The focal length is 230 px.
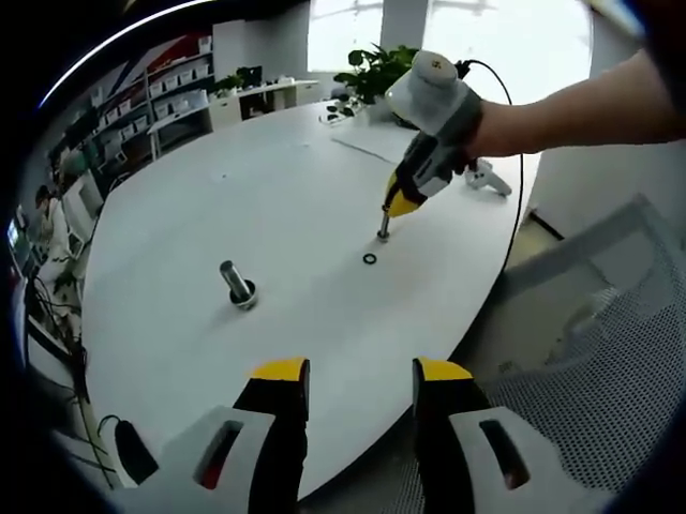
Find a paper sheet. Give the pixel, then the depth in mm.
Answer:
(370, 145), 601 mm

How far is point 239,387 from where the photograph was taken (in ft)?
0.628

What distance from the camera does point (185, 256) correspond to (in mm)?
300

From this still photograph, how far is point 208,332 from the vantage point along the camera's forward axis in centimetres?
22.6

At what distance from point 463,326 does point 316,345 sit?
17.8cm

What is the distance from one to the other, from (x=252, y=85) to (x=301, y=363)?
13.153ft

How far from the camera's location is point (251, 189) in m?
0.426

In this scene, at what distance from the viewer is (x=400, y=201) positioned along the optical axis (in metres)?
0.258

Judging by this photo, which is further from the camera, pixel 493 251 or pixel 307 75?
pixel 307 75

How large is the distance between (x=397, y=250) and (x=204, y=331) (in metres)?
0.289

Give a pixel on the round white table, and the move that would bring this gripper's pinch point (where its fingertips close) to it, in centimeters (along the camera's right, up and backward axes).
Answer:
[214, 203], offset (-29.3, 16.8, -26.9)

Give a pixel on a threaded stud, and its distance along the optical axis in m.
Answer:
(237, 285), 0.227 m

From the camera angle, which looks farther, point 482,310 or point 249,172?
point 249,172

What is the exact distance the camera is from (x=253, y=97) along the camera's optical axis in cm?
289.3

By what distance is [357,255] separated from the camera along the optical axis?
319mm

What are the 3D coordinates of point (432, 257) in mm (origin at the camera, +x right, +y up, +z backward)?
(111, 4, -324)

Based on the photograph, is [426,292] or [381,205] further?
[381,205]

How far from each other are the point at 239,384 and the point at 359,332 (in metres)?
0.149

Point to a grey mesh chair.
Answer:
(600, 343)

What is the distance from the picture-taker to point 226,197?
40.7 cm

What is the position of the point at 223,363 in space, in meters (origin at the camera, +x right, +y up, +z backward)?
(-0.152, -0.117, -0.205)
